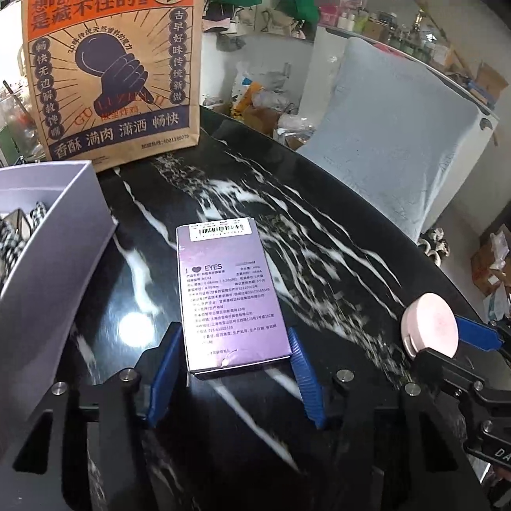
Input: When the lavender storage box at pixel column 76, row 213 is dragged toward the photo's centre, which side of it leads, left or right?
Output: right
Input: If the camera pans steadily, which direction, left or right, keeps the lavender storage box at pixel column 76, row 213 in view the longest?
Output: left
